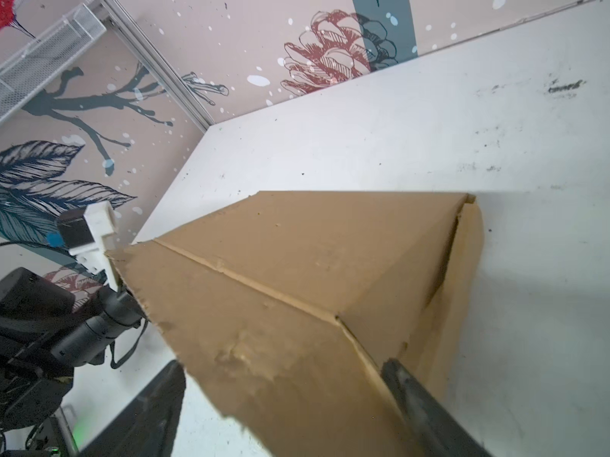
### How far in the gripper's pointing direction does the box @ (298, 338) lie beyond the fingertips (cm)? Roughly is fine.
It's 1 cm.

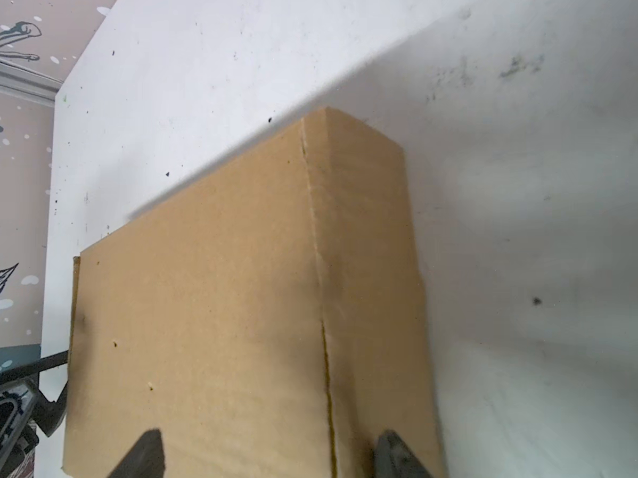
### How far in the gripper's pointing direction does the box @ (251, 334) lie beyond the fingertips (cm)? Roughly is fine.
It's 4 cm.

